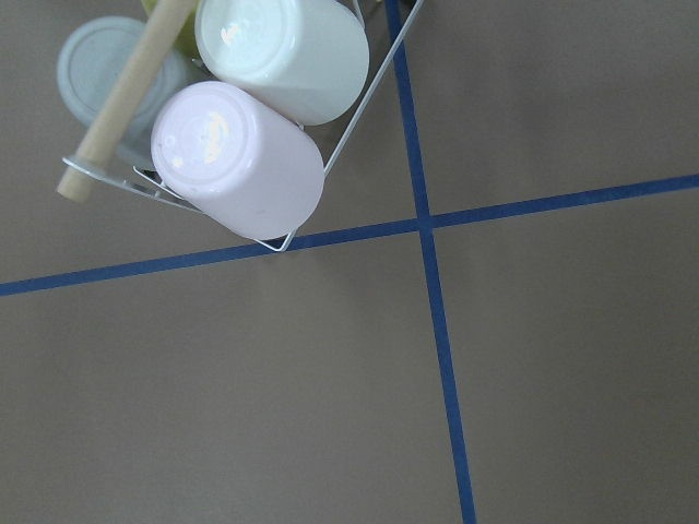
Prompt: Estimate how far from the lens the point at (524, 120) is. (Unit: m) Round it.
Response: 0.38 m.

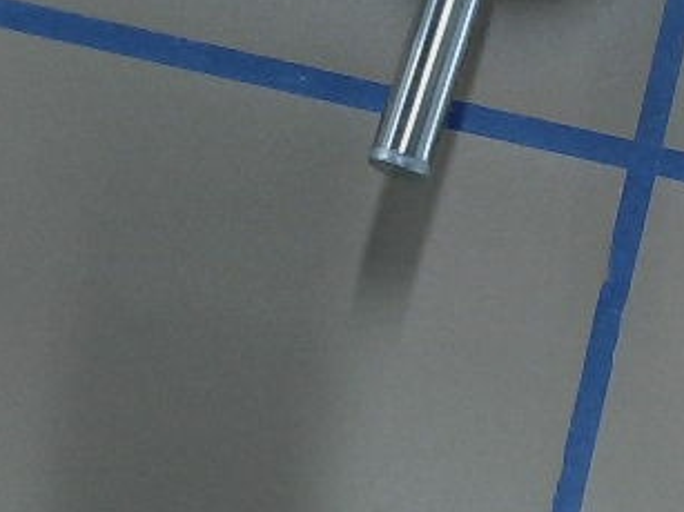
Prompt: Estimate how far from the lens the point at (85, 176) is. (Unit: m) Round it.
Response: 0.36 m.

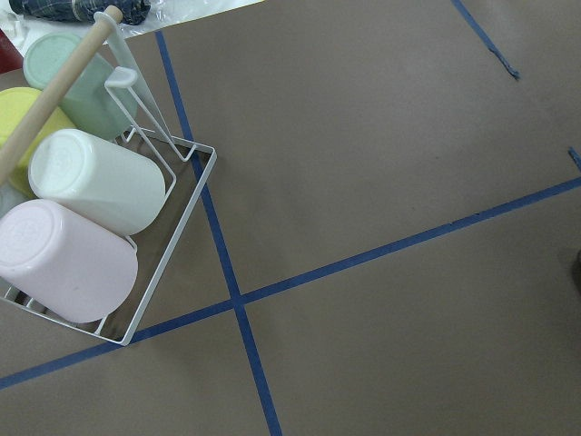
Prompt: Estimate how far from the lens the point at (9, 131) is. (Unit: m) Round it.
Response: 0.31 m.

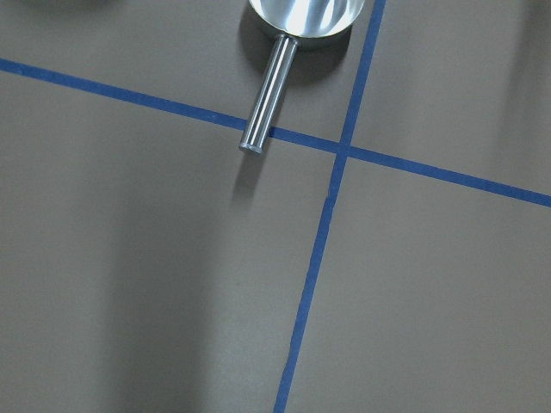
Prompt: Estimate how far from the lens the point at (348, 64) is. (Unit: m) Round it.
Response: 0.35 m.

